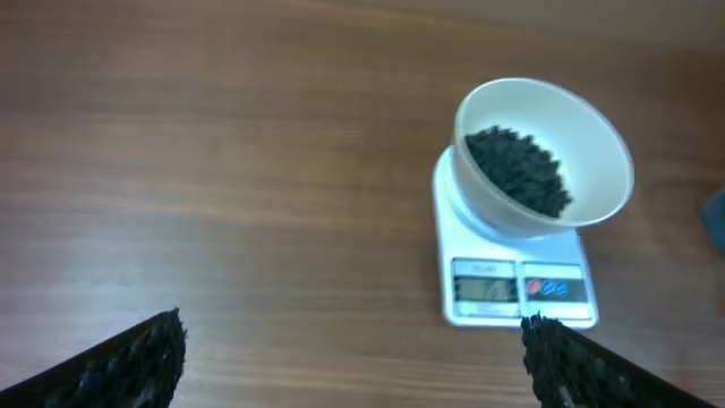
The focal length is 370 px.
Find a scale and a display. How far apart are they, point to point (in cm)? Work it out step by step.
Scale: pixel (512, 278), depth: about 35.7 cm
Display: pixel (477, 289), depth: about 34.9 cm
Offset in the image plane: about 3.8 cm
Depth offset = 35.7 - 34.9 = 0.8 cm
Distance = sqrt(offset in the image plane^2 + depth offset^2) = sqrt(3.8^2 + 0.8^2) = 3.9 cm
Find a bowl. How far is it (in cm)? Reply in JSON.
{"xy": [527, 105], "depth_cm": 39.3}
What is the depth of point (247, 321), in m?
0.326
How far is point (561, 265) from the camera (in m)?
0.369
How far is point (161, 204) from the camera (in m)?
0.367
